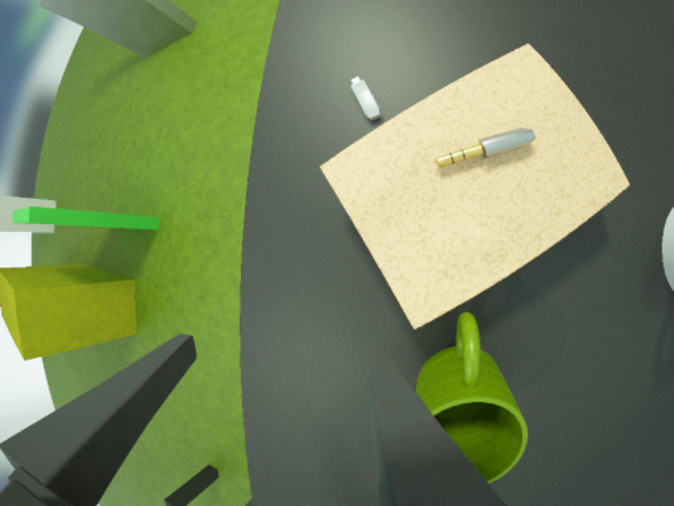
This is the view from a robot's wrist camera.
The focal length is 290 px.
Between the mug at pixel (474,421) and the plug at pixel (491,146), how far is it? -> 0.204 m
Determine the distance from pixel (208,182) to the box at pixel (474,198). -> 1.216 m
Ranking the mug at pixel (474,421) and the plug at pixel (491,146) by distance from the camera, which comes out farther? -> the mug
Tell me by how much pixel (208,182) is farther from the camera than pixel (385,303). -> 0.930 m
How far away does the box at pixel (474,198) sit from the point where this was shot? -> 0.158 m
